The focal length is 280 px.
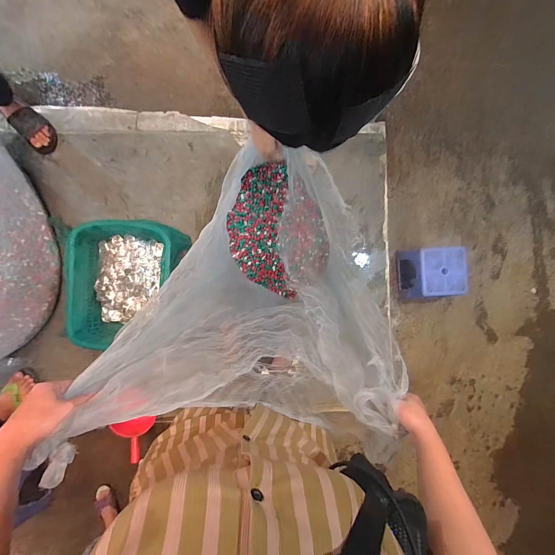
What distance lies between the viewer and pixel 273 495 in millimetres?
231

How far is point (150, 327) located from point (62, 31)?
1633 mm

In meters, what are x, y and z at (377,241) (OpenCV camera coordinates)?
(0.471, -0.163, 1.285)

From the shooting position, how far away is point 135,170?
1.234 m

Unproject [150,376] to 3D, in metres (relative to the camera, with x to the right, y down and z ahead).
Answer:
(-0.206, 0.164, 0.464)

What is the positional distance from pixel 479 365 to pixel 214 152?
5.547 ft

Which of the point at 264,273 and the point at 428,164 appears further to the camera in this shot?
the point at 428,164

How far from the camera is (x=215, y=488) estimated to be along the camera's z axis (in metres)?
0.231

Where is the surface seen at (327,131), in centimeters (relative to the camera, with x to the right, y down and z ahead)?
(4.7, -13.2, 26.1)

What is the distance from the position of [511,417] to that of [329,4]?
189.1cm

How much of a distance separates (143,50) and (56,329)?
1.293m

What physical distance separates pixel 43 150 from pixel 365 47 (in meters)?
1.457

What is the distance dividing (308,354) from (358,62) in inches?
21.11

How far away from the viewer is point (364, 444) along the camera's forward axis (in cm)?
57.3

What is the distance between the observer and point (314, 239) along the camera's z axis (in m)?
1.184

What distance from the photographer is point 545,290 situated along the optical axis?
1461mm

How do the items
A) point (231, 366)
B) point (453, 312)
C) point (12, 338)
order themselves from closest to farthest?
point (231, 366) < point (12, 338) < point (453, 312)

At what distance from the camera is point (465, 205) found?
4.745ft

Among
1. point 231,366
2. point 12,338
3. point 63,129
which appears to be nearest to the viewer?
point 231,366

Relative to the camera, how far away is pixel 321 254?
1.191 m

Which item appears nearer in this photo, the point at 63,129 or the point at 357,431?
the point at 357,431

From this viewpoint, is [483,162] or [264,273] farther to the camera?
[483,162]

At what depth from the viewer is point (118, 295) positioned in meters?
1.146
